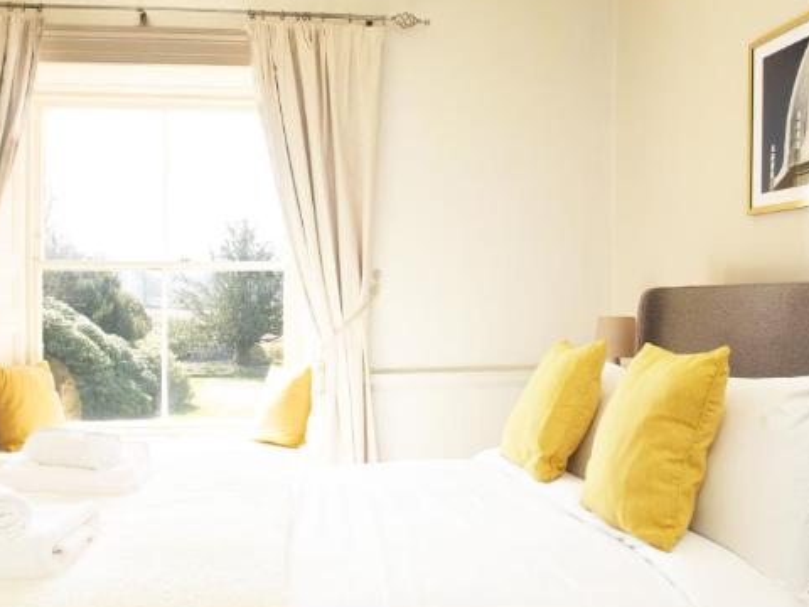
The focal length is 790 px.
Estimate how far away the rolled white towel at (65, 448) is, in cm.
229.1
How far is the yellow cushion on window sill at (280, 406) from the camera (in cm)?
367.0
